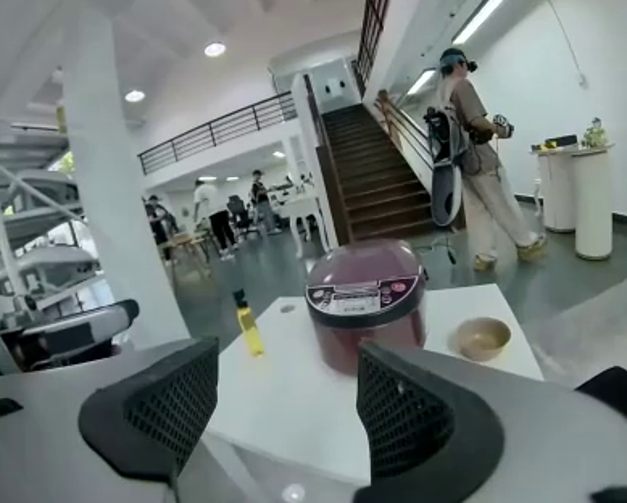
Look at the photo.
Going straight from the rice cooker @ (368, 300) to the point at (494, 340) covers 0.3 m.
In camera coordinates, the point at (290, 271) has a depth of 2.9 m.
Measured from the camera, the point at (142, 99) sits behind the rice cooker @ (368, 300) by 5.5 m.
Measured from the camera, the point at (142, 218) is 1.1 m away.
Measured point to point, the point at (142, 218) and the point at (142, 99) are 8.2 m apart.
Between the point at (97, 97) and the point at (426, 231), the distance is 3.3 m.
